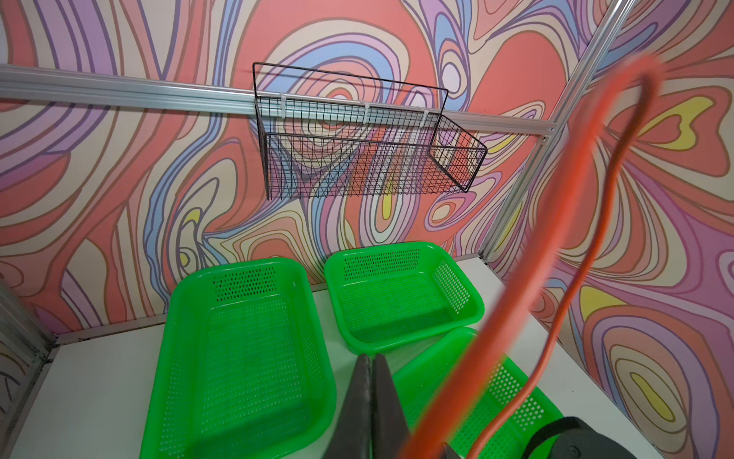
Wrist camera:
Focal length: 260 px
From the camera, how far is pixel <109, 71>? About 35.7 centimeters from the camera.
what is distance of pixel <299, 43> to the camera Approximately 42.7 centimeters.
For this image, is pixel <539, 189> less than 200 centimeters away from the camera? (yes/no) yes
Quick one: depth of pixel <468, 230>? Somewhere near 89.2 centimeters.
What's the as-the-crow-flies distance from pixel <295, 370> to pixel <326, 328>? They're about 11.3 centimeters apart.
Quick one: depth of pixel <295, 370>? About 53.7 centimeters from the camera.
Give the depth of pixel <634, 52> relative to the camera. The camera is 57.8 centimeters from pixel <634, 52>.
